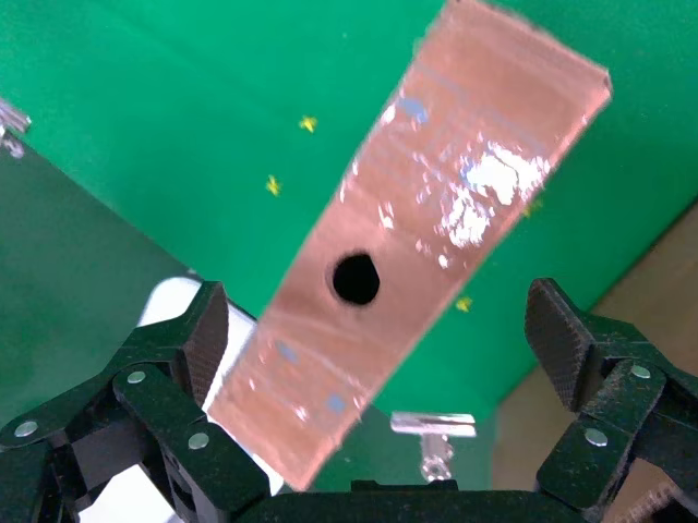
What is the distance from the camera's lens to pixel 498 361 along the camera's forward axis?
15.26 inches

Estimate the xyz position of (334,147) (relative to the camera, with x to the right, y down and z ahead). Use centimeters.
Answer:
(-1.2, -9.1, 38.3)

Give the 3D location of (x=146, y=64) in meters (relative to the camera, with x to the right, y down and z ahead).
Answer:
(-0.178, -0.173, 0.416)

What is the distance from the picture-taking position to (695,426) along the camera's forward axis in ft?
0.30

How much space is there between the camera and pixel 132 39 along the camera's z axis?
41.2cm

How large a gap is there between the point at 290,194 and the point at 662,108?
0.899ft

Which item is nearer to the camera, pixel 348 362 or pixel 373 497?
pixel 373 497

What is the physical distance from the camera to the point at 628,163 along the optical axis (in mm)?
312

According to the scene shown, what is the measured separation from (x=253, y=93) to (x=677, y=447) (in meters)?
0.37

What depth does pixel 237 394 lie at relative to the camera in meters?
0.19

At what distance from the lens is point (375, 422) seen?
0.45 meters

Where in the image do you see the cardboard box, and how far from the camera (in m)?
(417, 234), 0.148 m

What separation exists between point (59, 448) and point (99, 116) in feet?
1.46

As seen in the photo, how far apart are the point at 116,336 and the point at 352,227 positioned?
1.598ft

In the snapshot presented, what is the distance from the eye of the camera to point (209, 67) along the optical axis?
1.302 ft

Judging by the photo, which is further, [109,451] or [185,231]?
[185,231]

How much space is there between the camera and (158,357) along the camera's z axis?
0.11m

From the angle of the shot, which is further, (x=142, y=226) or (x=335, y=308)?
(x=142, y=226)
